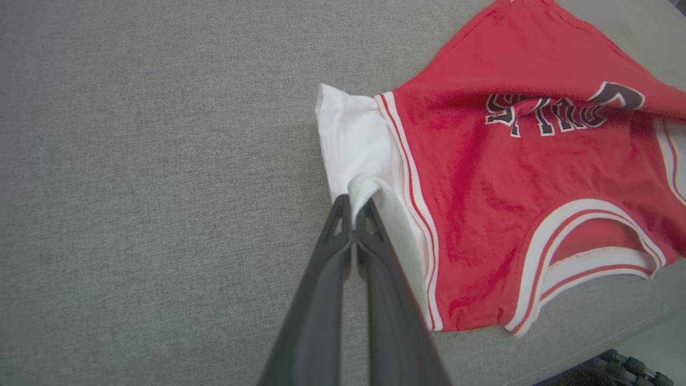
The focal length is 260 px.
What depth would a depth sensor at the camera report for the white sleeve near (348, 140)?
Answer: 158 millimeters.
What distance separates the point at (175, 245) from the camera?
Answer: 161 millimeters.
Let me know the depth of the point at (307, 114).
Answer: 200 millimeters.
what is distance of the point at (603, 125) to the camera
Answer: 227 millimeters.
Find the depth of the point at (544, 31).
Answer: 250 millimeters.
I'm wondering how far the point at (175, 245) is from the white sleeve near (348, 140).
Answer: 125 millimeters.
